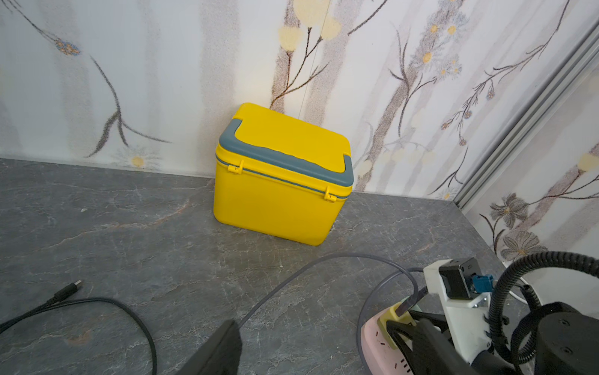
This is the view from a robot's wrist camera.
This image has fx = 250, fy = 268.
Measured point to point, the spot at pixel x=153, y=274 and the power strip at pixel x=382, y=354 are 32 cm apart.
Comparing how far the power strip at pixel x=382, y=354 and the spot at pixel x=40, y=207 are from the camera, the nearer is the power strip at pixel x=382, y=354.
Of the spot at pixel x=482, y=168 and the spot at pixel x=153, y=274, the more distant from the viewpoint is the spot at pixel x=482, y=168.
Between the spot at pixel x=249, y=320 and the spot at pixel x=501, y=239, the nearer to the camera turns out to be the spot at pixel x=249, y=320.
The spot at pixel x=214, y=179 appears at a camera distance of 52 cm.
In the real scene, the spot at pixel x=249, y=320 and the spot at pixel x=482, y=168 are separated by 78 cm, point to point.
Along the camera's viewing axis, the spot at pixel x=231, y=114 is 49 cm out.
